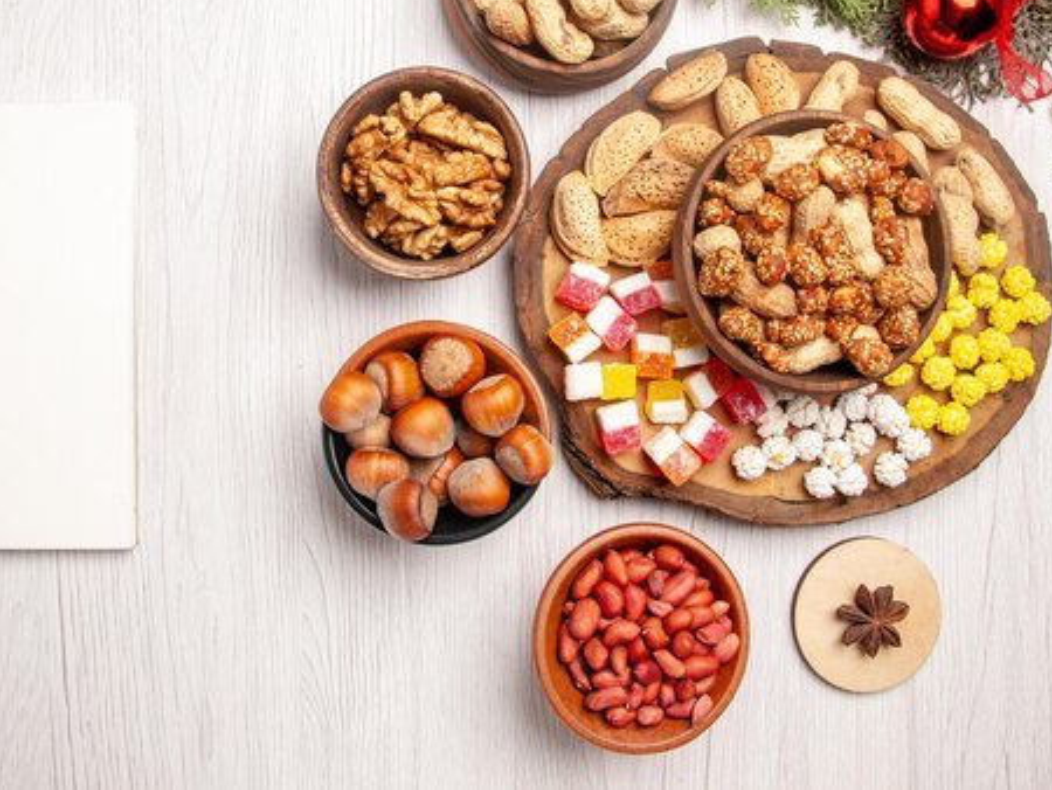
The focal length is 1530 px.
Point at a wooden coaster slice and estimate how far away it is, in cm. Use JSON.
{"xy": [840, 590], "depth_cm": 71.6}
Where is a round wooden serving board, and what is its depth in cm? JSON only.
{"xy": [716, 473], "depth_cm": 69.7}
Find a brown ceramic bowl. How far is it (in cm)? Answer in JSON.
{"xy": [709, 307], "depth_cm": 65.8}
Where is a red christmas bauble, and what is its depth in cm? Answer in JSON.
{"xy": [952, 8], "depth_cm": 69.5}
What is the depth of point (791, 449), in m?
0.692
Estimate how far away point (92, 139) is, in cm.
71.8
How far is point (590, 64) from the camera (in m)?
0.674
